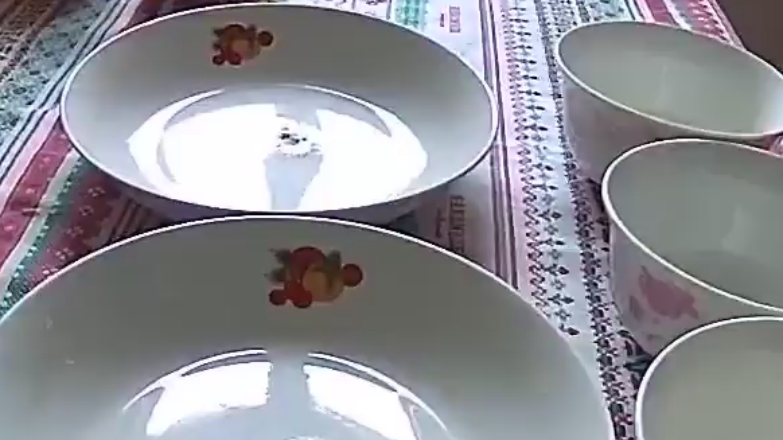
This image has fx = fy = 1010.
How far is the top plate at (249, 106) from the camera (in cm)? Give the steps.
Real span: about 18.0 cm
Edge pixels: (61, 106), (495, 118)
Span in the image = sqrt((495 - 61)^2 + (118 - 106)^2) = 434 px
Depth = focal length * real span / span in the image = 1010 * 18.0 / 434 = 41.9 cm
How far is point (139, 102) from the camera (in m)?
0.428
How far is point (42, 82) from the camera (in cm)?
46.3
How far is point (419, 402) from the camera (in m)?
0.307
